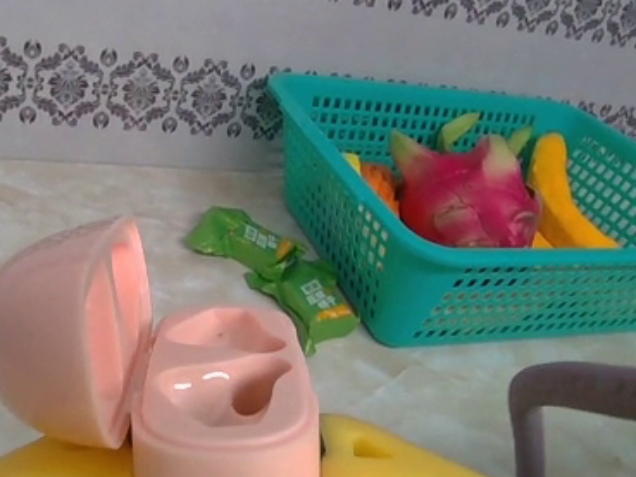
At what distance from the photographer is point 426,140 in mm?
655

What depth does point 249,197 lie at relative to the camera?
598mm

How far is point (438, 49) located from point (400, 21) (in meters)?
0.053

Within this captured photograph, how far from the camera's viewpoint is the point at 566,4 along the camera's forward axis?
2.196 feet

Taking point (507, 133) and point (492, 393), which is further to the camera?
point (507, 133)

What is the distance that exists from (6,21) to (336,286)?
317 mm

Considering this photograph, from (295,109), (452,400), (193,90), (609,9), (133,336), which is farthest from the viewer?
(609,9)

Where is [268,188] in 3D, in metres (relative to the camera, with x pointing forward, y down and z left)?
(0.620, -0.046, 0.046)

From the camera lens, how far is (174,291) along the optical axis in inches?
18.07

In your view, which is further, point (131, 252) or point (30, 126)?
point (30, 126)

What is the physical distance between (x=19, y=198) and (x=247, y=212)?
0.186 m

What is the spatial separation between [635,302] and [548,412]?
125mm

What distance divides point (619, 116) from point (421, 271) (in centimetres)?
48.6

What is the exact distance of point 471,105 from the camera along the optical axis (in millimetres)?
662

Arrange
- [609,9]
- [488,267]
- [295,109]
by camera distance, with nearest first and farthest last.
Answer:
[488,267]
[295,109]
[609,9]

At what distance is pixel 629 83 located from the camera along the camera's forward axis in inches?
30.08

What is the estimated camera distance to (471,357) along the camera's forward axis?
49.6cm

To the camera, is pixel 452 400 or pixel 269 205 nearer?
pixel 452 400

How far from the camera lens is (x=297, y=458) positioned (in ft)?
0.222

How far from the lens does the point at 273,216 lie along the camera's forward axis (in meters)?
0.580

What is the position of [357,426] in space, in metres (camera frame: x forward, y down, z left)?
(0.087, 0.023, -0.005)

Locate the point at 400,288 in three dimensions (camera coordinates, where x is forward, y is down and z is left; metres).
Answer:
(0.433, 0.030, -0.050)

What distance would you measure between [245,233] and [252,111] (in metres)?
0.142
